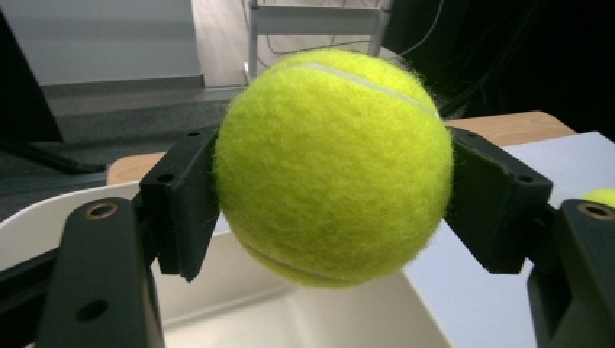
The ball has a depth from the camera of 76 millimeters.
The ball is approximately 68 millimeters in width.
